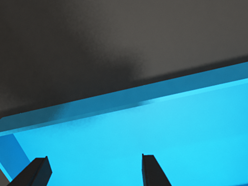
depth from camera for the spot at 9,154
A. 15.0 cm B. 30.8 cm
A.
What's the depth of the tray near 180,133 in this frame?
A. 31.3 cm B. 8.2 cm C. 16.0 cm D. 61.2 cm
C.
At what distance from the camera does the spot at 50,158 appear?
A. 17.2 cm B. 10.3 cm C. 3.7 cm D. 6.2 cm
A.
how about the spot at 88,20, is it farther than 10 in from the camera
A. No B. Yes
A.
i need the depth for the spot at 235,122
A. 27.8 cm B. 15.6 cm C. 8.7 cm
B.
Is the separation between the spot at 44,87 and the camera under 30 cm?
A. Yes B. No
A.
